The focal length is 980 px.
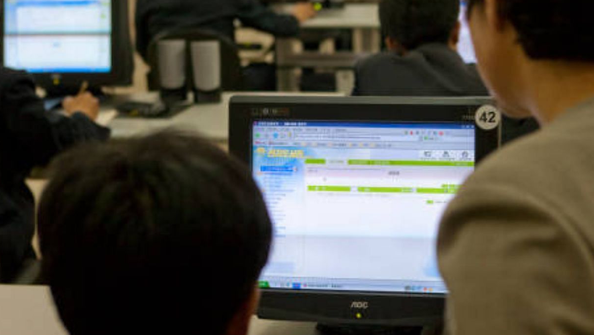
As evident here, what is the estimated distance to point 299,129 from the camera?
1.53m

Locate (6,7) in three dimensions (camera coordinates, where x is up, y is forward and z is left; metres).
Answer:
(0.59, 3.63, 1.07)

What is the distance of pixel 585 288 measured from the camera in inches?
27.8

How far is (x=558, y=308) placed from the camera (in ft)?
2.32

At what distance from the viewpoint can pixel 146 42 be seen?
15.8 feet

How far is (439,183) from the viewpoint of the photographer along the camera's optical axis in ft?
4.94

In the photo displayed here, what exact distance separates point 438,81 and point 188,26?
2.20m

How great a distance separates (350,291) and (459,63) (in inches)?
51.3

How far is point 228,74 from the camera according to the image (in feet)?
13.2

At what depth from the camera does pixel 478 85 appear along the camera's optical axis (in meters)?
2.60

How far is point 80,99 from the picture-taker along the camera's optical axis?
3.39 m

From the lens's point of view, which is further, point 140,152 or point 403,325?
point 403,325

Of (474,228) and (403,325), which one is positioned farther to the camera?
(403,325)

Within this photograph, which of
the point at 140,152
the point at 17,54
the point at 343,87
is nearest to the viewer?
the point at 140,152

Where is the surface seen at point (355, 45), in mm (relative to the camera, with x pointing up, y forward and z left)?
(939, 7484, -450)

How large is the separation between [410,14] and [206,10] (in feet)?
6.72

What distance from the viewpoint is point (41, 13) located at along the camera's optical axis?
143 inches

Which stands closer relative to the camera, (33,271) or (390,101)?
(390,101)

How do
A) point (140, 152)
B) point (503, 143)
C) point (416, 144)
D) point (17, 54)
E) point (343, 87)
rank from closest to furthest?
1. point (140, 152)
2. point (416, 144)
3. point (503, 143)
4. point (17, 54)
5. point (343, 87)

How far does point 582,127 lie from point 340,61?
4601 millimetres

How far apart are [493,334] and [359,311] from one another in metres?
0.81

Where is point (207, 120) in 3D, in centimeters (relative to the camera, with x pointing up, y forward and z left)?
(16, 341, 31)

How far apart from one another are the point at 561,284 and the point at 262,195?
34 cm
